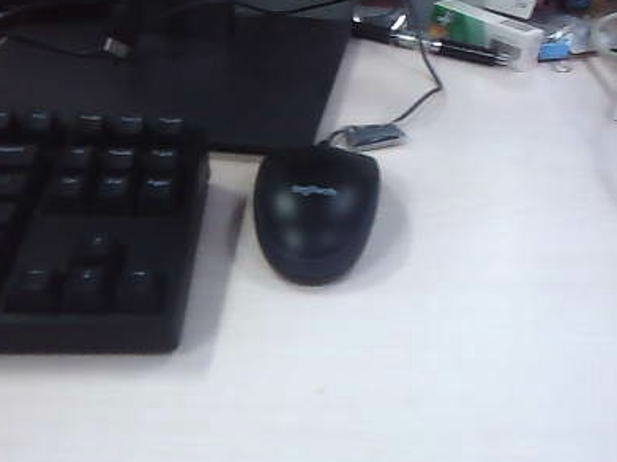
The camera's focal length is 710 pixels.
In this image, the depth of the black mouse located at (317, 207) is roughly 0.33 m.
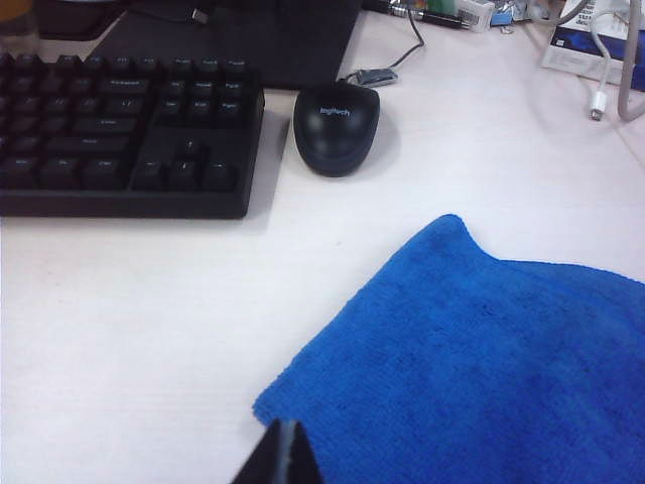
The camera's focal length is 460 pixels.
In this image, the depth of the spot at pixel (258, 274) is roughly 0.25 m.
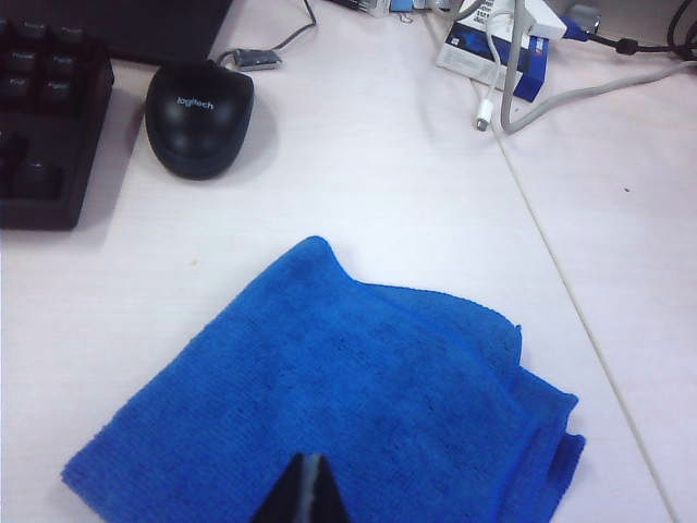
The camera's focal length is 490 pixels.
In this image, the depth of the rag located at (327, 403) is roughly 0.20 m.
